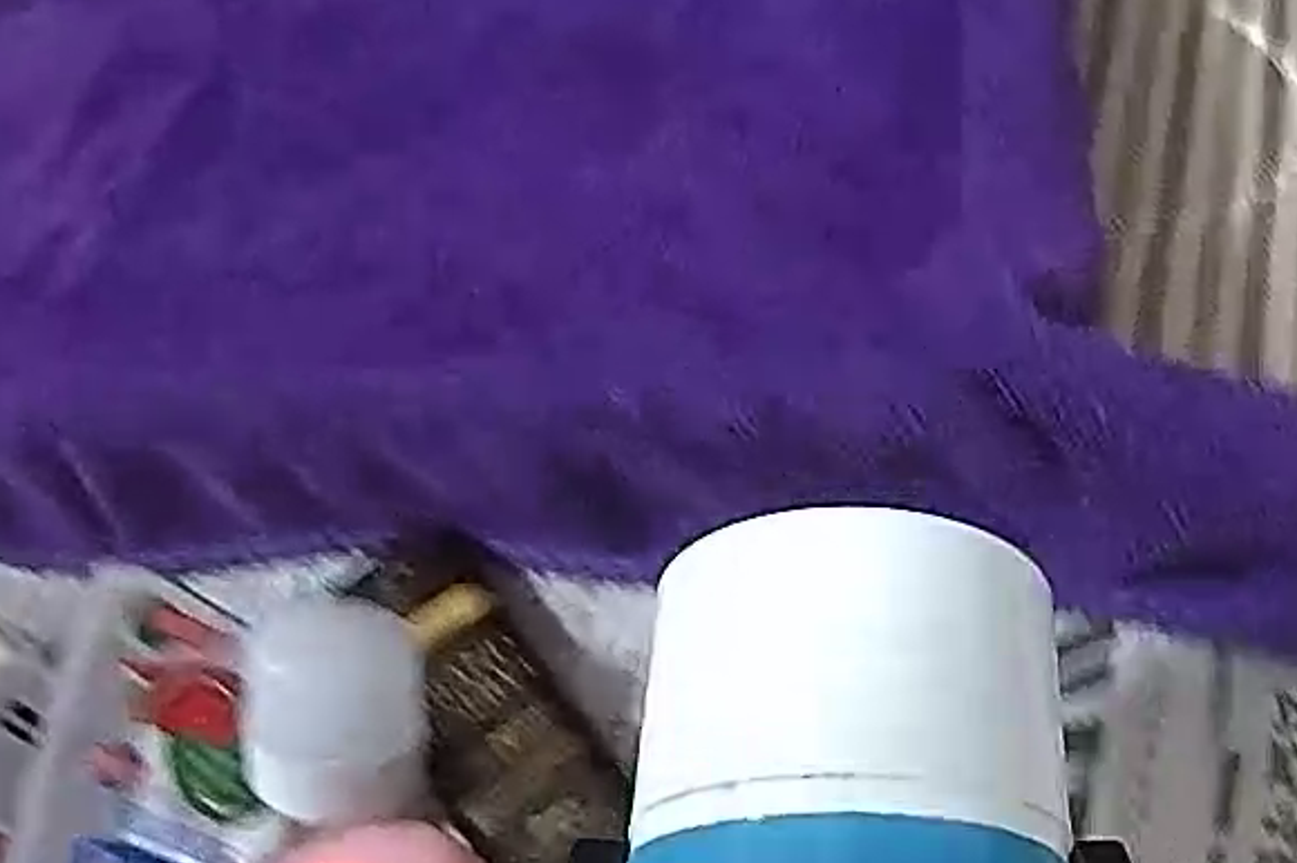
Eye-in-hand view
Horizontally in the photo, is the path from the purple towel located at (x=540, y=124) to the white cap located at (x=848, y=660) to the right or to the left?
right
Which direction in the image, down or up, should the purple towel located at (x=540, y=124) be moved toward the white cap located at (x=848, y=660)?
down
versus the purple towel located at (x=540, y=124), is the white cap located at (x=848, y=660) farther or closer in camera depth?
closer
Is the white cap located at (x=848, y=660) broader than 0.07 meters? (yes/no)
no
